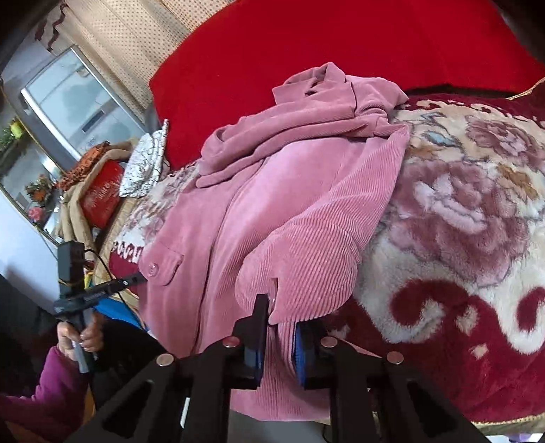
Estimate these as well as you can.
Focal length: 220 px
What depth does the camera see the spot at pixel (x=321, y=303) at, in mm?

91

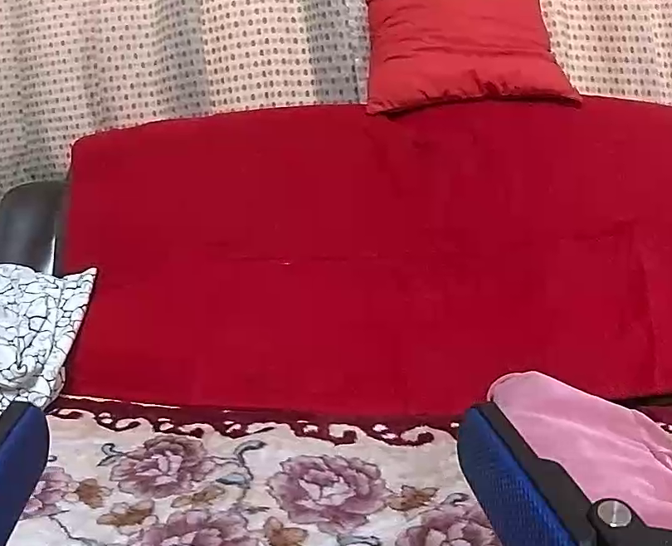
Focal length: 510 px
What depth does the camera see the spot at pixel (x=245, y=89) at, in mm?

1061

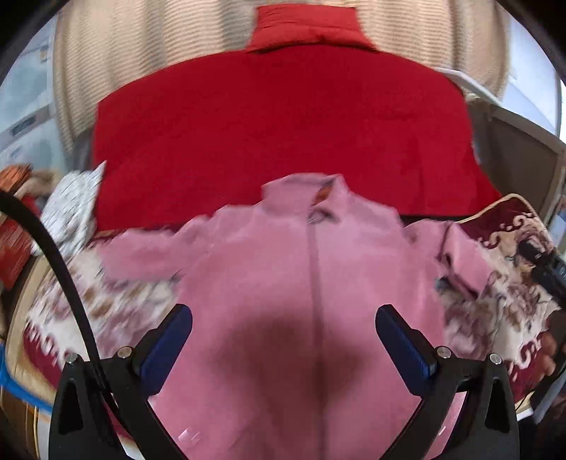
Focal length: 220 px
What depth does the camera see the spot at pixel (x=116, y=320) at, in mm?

269

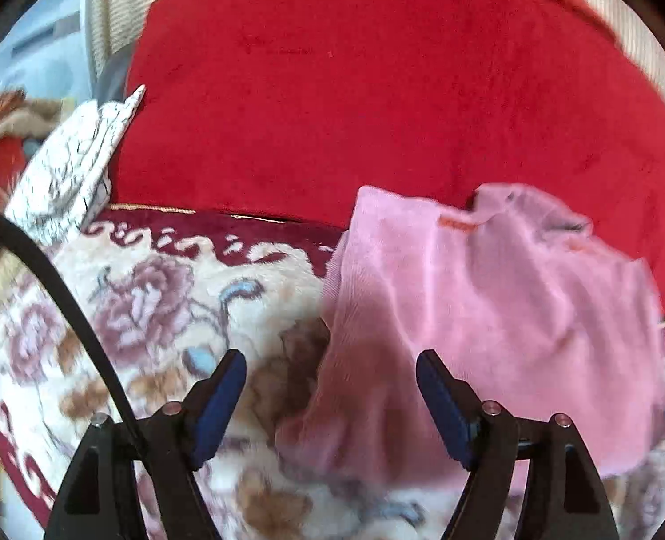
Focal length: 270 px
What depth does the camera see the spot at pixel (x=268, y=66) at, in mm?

294

